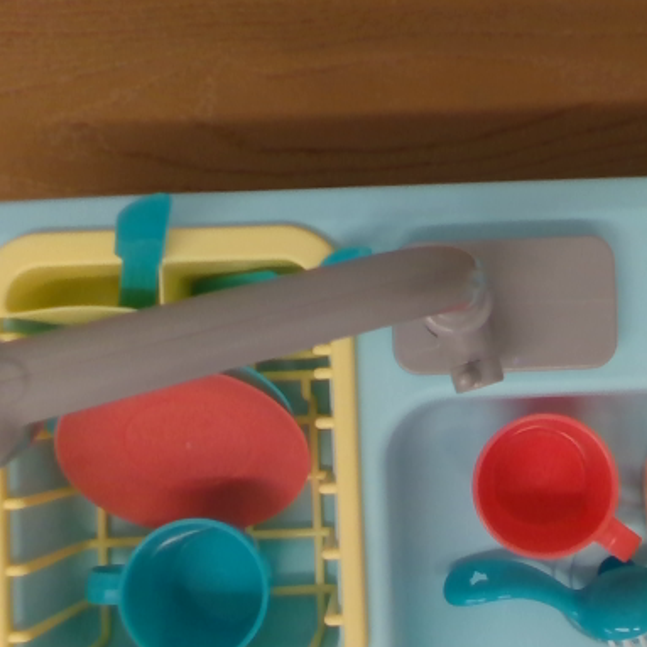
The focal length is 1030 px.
Let me know whether the teal cup located at [188, 592] exceeds 80mm in width.
No.
